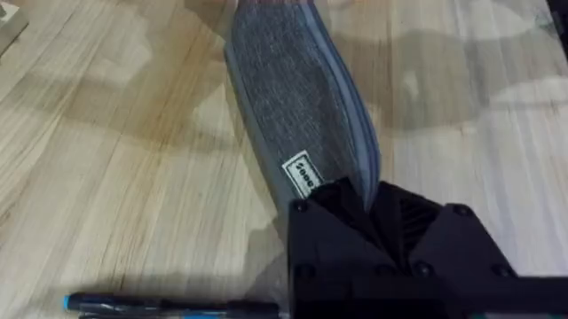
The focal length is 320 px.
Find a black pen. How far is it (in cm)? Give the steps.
Location: (169, 305)
Edges: (64, 305), (278, 305)
Size in the image = 278 - 64 = 214 px
Physical size ~ 12.7 cm
Distance from the camera = focal length * physical size / size in the image = 320 * 12.7 / 214 = 19.0 cm
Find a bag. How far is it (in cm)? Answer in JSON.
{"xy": [302, 115], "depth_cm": 21.7}
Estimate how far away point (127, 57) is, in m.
0.280
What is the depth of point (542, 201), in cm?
30.8
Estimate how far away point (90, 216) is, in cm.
22.0
